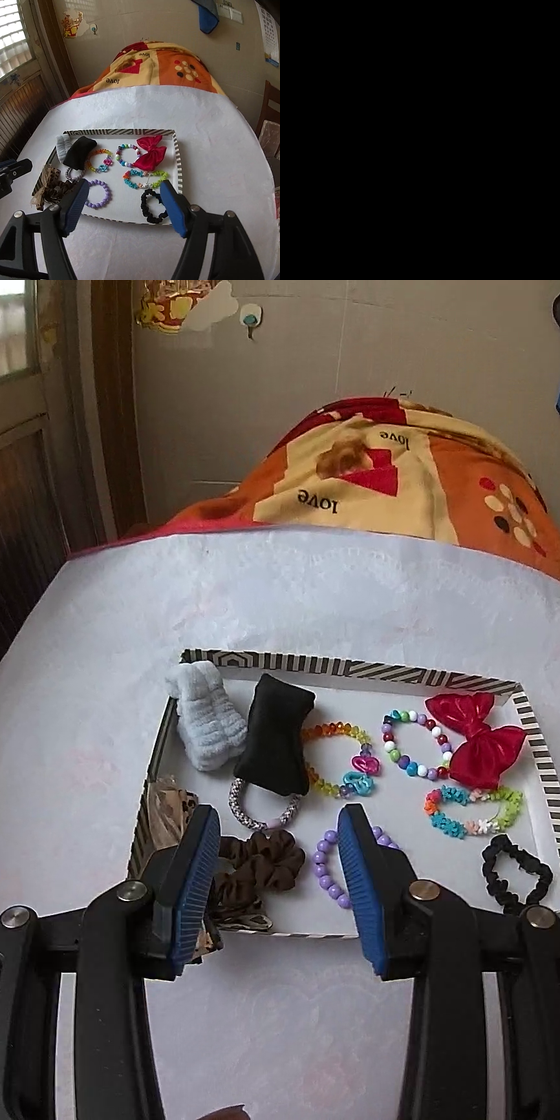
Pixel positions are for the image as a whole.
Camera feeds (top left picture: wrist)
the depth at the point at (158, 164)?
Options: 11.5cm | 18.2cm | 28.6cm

28.6cm

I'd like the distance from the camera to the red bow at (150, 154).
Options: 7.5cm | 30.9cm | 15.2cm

30.9cm

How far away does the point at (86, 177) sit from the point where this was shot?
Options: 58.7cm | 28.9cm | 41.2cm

28.9cm

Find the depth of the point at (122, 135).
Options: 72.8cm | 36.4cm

36.4cm

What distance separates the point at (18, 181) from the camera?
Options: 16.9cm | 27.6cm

27.6cm

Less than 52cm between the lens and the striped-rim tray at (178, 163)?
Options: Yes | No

Yes

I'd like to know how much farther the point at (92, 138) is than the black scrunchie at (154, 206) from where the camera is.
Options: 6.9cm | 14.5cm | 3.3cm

14.5cm

